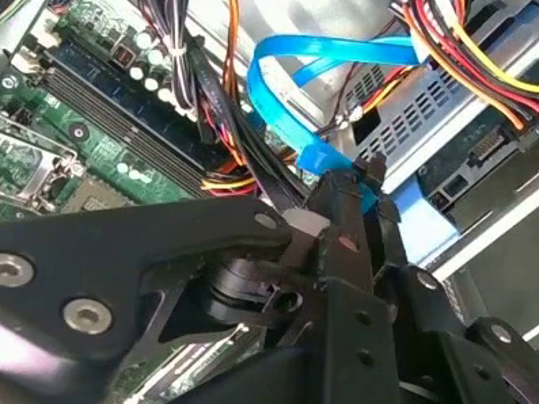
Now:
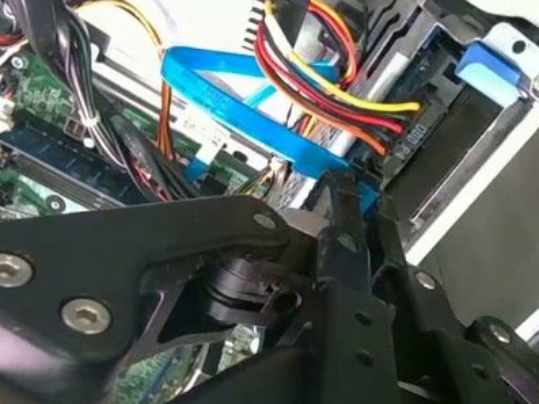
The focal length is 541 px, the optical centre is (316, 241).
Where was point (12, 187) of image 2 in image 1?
[36, 108]
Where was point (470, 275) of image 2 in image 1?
[497, 251]
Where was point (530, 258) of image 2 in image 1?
out of view
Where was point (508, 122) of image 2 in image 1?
out of view
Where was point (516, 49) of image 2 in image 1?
out of view
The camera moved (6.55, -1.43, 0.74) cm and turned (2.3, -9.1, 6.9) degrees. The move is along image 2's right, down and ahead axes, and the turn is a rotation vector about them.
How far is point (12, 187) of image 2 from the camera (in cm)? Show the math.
Match in image 1: (36, 108)
Lens distortion: small
With the camera's turn undone = (36, 108) rotated by (-2.3, 9.1, -6.9) degrees = (128, 166)
Disparity in x = 128 − 12 = 116 px
Pixels from centre = 128 − 316 = -188 px
Depth = (focal length × move right − pixels from centre × move ahead) / disparity = (541 × 6.55 − (-188) × 0.74) / 116 = (3543.55 − (-139.12)) / 116 = 3682.67 / 116 = 31.7 cm
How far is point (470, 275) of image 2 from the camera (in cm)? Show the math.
Match in image 1: (497, 251)
Lens distortion: small
With the camera's turn undone = (497, 251) rotated by (-2.3, 9.1, -6.9) degrees = (600, 245)
Disparity in x = 600 − 470 = 130 px
Pixels from centre = 600 − 316 = 284 px
Depth = (focal length × move right − pixels from centre × move ahead) / disparity = (541 × 6.55 − 284 × 0.74) / 130 = (3543.55 − 210.16) / 130 = 3333.39 / 130 = 25.6 cm
